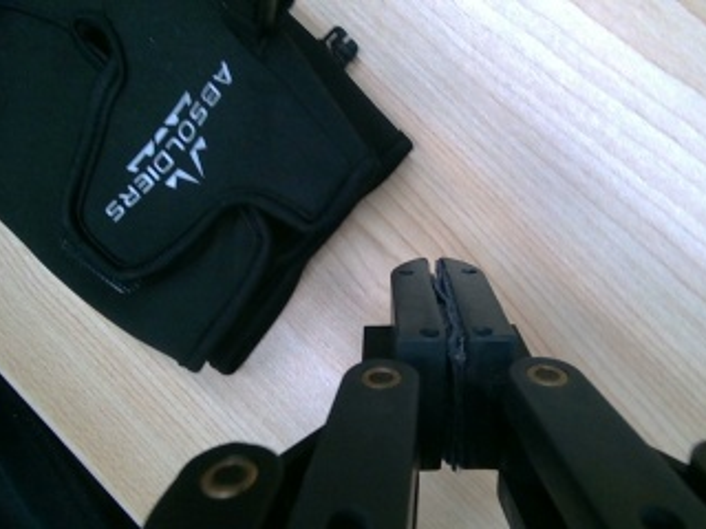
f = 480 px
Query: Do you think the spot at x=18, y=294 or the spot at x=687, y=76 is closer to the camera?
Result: the spot at x=687, y=76
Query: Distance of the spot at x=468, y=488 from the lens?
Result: approximately 14.0 centimetres
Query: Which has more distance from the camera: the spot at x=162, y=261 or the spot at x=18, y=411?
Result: the spot at x=18, y=411
